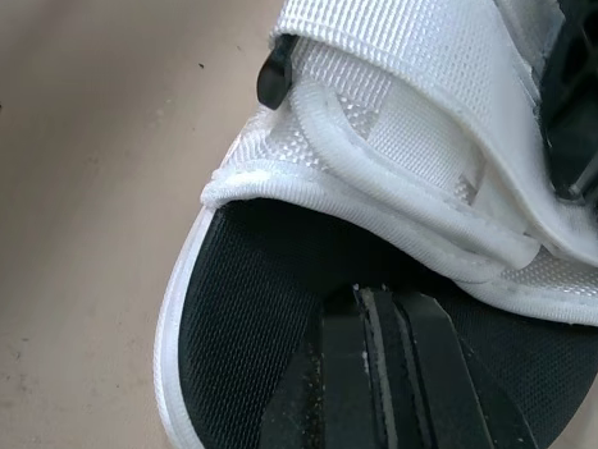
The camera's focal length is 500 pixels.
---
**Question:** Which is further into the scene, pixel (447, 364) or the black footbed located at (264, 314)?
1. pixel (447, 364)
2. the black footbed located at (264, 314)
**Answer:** 2.

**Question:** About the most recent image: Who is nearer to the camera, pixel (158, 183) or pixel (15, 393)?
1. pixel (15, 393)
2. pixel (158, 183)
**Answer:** 1.

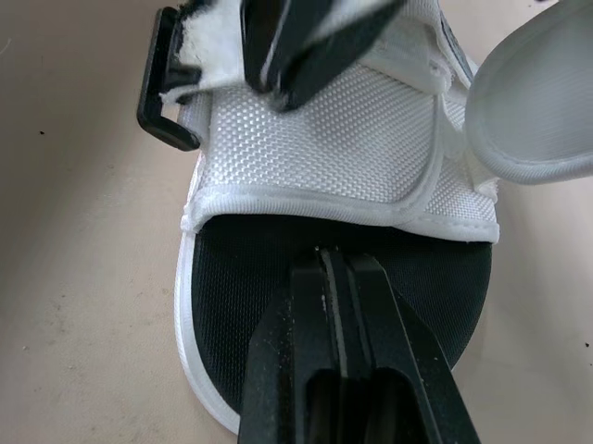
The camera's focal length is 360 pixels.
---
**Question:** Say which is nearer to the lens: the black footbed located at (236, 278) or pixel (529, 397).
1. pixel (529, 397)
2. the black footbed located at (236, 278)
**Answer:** 2.

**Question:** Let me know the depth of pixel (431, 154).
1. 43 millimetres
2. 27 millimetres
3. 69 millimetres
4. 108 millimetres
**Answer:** 4.

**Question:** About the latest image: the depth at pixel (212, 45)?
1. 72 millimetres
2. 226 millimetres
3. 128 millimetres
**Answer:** 1.

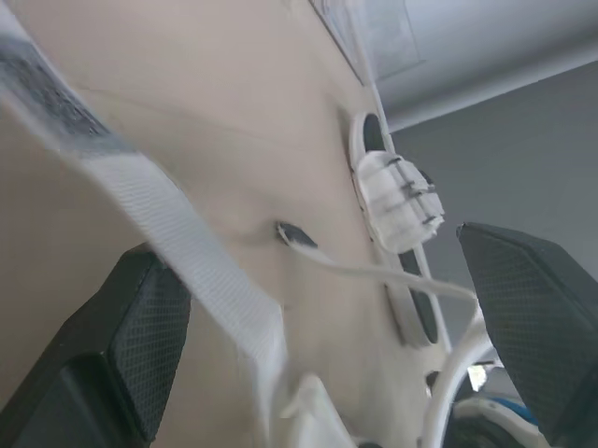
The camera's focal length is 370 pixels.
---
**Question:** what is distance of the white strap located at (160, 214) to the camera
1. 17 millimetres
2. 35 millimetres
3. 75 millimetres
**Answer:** 3.

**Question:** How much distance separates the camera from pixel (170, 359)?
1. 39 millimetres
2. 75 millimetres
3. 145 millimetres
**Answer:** 2.

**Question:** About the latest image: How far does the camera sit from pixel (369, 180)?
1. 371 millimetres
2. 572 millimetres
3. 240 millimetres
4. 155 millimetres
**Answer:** 1.

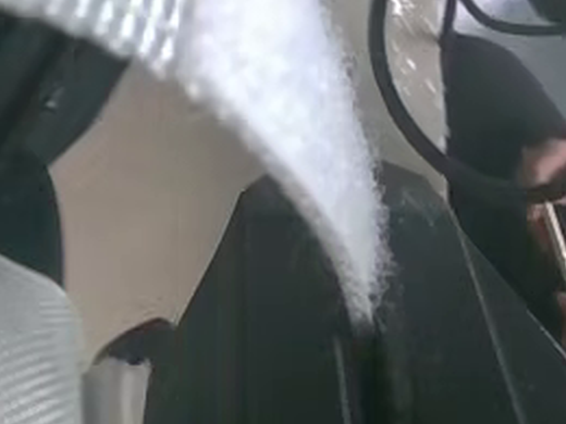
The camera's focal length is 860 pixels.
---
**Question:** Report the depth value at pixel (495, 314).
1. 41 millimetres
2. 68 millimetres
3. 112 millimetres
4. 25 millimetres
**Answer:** 2.

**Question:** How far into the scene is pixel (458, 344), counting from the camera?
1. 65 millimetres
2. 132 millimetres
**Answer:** 1.

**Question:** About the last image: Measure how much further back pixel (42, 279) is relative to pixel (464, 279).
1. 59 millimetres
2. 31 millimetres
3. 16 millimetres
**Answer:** 1.

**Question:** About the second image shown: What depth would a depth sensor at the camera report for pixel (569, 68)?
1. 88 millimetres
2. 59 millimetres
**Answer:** 1.

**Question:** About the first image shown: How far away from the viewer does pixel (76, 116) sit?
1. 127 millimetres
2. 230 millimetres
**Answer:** 1.

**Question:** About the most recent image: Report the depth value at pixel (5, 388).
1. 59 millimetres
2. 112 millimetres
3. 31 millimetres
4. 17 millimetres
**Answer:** 2.

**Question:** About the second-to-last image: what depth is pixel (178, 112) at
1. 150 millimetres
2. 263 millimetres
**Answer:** 1.

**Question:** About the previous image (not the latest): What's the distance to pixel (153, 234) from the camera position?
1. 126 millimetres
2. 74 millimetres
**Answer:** 2.

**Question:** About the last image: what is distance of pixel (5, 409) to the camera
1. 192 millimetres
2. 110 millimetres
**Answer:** 2.

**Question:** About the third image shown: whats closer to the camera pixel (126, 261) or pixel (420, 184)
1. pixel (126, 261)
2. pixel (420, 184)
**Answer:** 1.

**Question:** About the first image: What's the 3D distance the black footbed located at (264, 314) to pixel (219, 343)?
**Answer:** 10 millimetres

